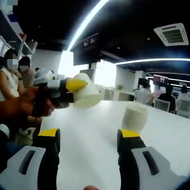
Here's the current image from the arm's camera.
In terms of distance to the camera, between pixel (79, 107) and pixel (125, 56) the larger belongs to pixel (125, 56).
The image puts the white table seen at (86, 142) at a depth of 23 cm.
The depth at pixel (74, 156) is 16 cm.
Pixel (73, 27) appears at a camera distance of 219 cm.
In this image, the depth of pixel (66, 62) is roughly 437 cm.
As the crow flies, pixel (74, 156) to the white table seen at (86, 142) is 7 cm.
